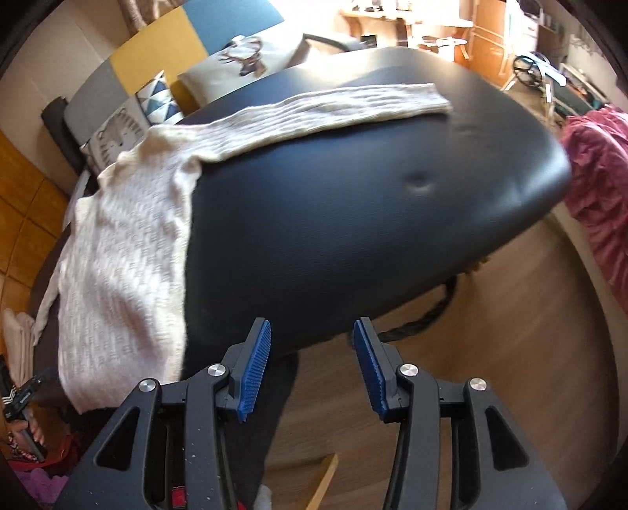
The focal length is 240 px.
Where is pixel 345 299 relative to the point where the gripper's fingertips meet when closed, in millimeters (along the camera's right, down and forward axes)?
(28, -5, 70)

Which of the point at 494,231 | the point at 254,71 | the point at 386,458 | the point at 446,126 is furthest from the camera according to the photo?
the point at 254,71

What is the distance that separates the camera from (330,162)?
0.265 metres

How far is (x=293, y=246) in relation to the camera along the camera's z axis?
234 millimetres

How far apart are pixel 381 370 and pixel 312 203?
0.655ft

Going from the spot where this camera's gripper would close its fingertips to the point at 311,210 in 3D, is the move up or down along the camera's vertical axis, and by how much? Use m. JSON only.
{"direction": "up", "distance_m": 0.089}

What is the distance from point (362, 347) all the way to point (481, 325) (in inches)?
27.73

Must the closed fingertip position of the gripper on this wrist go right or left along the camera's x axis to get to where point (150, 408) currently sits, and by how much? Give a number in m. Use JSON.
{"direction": "left", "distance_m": 0.051}

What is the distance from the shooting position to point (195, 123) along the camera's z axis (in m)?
0.416

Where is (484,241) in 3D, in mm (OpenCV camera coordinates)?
(172, -20, 191)

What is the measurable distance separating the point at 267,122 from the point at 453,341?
27.73 inches

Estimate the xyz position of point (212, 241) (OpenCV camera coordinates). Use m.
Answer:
(-0.111, -0.024, 0.260)

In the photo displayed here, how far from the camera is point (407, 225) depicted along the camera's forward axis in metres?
0.213

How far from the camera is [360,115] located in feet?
0.922

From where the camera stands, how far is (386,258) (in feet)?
0.670

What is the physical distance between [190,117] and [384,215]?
19.88 inches

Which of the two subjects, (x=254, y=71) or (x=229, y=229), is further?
(x=254, y=71)

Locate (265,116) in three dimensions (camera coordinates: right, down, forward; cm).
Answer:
(-7.1, -23.3, 33.1)

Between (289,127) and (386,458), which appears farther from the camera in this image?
(386,458)

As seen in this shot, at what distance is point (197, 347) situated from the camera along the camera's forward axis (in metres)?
0.205

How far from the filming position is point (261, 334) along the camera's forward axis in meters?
0.101

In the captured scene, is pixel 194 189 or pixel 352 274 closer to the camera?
pixel 352 274

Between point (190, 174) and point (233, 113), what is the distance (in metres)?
0.180

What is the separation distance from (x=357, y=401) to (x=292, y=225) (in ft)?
2.045

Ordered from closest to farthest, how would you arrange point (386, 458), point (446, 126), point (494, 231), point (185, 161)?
point (494, 231) → point (446, 126) → point (185, 161) → point (386, 458)

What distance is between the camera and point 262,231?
249 mm

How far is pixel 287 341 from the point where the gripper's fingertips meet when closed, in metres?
0.077
